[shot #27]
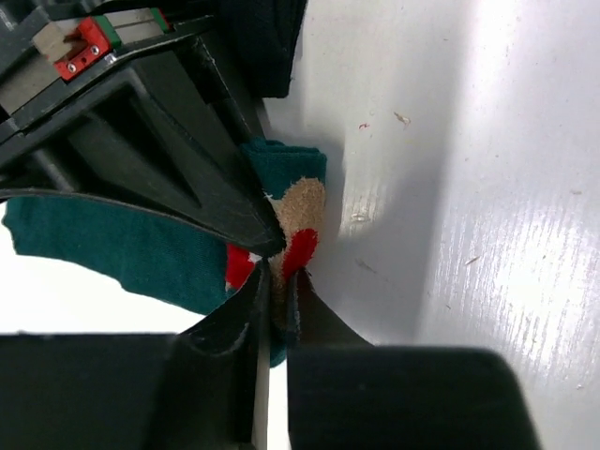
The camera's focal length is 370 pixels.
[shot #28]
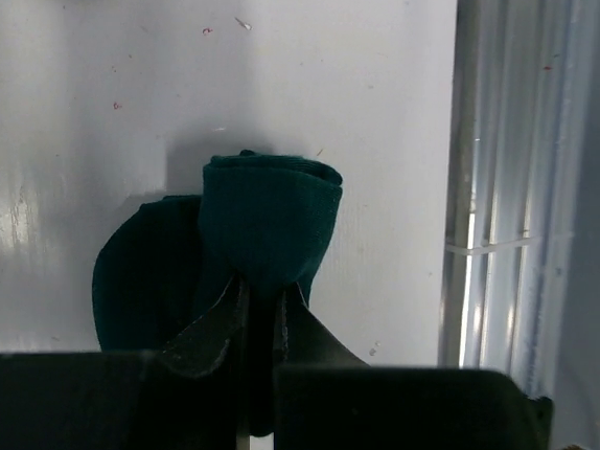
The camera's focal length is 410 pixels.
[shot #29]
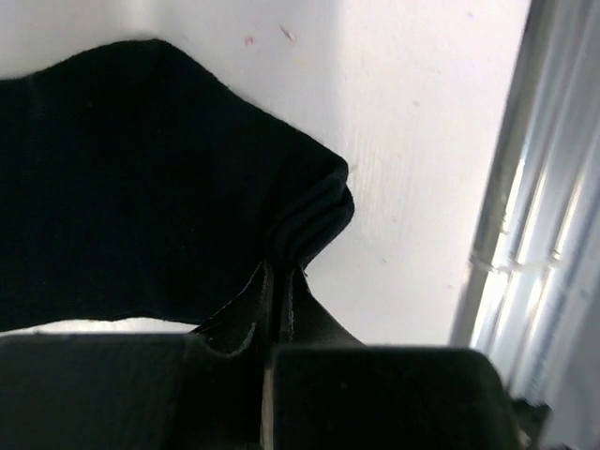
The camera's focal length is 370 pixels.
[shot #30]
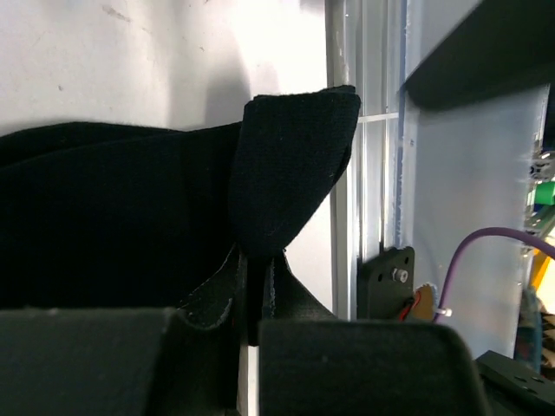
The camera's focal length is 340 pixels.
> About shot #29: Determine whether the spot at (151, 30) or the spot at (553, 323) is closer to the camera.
spot at (151, 30)
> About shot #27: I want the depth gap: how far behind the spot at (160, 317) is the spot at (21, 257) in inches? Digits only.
1.6
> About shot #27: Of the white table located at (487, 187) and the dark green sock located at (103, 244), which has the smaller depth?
white table
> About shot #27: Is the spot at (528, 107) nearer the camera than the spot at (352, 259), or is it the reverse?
spot at (528, 107)
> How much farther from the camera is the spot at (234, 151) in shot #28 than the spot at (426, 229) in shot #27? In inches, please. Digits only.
0.8
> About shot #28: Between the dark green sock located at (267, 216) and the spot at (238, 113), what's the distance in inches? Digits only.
2.1
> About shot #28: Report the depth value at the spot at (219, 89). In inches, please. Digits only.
6.0
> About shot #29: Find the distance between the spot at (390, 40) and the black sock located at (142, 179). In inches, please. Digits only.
4.3
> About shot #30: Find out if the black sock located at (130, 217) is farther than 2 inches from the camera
Yes
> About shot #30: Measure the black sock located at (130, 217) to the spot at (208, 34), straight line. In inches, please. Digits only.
3.3
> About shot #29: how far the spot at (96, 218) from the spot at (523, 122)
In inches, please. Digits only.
7.7
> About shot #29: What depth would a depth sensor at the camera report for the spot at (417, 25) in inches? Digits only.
5.8
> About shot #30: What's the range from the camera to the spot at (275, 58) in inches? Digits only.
6.7
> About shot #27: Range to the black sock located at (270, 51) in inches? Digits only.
5.8
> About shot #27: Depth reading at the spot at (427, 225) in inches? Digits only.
5.4
